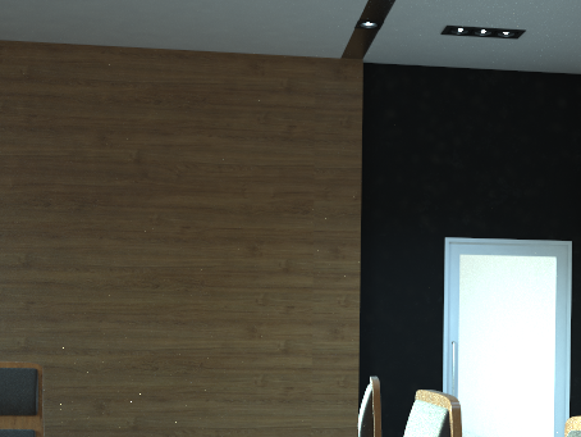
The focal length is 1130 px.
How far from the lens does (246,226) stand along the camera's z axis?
10070 mm

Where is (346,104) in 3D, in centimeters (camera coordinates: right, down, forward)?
(50, -100, 1024)

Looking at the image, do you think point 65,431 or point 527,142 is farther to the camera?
point 527,142

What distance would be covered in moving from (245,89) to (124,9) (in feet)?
4.98

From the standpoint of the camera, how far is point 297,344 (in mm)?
9994

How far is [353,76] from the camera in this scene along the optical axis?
405 inches

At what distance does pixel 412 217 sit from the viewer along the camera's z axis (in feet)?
33.7

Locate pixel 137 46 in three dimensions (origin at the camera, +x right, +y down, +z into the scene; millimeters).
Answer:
(-1299, -1454, 10142)

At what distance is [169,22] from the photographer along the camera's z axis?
9344 mm

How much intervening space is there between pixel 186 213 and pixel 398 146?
78.7 inches

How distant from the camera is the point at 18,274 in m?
9.89

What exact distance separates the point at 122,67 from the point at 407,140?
2.57 metres

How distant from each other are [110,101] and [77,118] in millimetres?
316

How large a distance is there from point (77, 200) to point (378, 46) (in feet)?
9.47

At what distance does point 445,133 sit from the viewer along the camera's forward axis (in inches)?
409

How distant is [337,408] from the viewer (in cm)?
996

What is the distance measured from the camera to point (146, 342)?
9903 millimetres

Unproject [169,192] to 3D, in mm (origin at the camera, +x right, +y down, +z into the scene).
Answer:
(-1040, -211, 10053)

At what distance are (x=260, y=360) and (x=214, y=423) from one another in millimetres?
679
